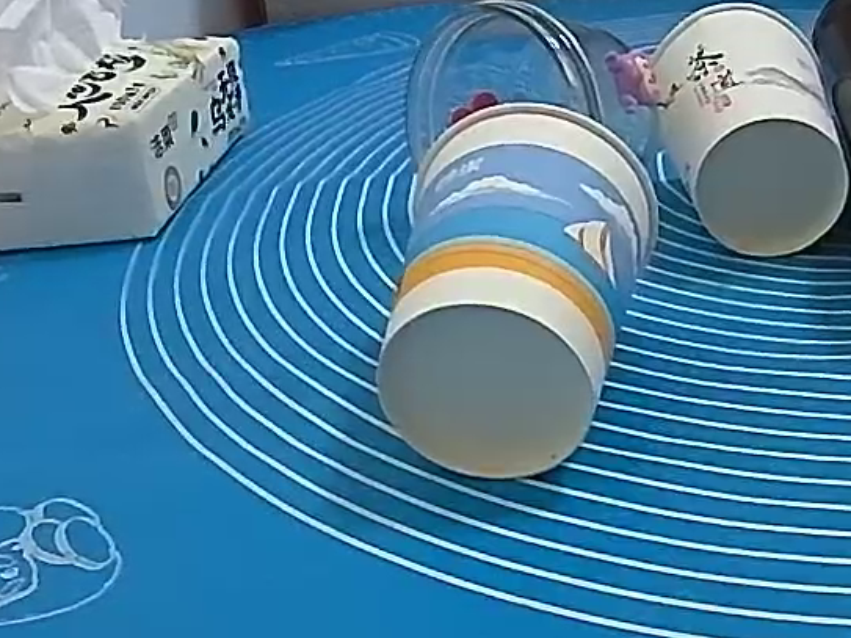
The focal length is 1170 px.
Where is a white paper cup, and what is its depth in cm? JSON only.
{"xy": [748, 132], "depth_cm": 33.7}
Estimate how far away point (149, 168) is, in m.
0.43
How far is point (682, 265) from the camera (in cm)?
36.7
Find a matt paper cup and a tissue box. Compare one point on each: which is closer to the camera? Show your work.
Matt paper cup: pixel (530, 245), depth: about 26.5 cm
Tissue box: pixel (112, 160), depth: about 42.7 cm
Depths: 26.5 < 42.7
Closer to the camera: matt paper cup
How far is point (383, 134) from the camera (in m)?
0.52
